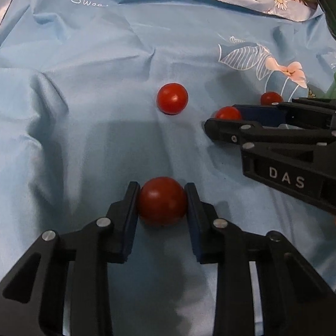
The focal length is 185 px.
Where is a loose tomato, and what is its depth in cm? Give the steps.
Position in the image: (172, 97)
Edges: (172, 82), (172, 115)
Apparent span = 115 - 82 = 33 px
Physical span: about 2.8 cm
Depth = focal length * physical span / apparent span = 185 * 2.8 / 33 = 15.7 cm
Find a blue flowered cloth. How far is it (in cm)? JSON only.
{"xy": [92, 59], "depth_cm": 14.7}
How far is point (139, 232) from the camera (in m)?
0.110
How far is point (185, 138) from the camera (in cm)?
15.4
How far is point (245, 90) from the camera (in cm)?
19.9
